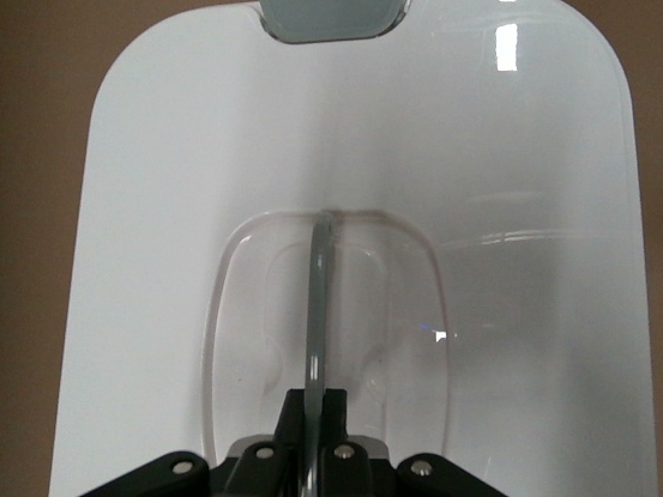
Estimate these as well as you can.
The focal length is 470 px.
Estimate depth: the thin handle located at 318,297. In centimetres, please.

18.2 centimetres from the camera.

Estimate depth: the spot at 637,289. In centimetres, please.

17.3 centimetres from the camera.

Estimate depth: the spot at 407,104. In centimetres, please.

20.3 centimetres from the camera.

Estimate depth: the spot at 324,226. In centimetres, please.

19.9 centimetres from the camera.

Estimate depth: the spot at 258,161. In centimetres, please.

21.8 centimetres from the camera.

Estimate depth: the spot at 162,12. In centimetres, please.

39.7 centimetres from the camera.

